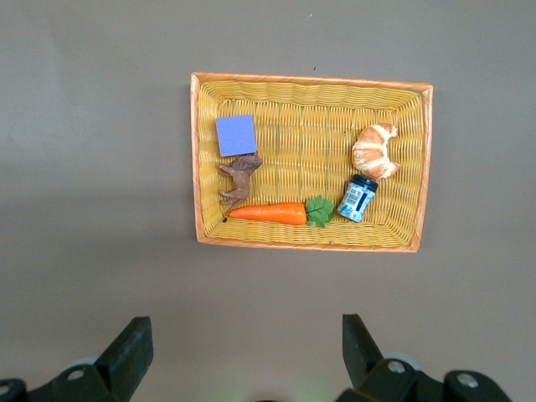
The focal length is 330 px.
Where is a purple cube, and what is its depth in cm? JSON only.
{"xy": [235, 130], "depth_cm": 52.7}
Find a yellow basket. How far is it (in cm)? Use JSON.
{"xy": [310, 119], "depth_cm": 58.8}
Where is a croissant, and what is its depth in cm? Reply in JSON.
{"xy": [371, 159], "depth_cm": 55.7}
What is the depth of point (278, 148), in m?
0.596
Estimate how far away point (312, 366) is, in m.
0.669
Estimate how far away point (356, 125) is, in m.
0.589
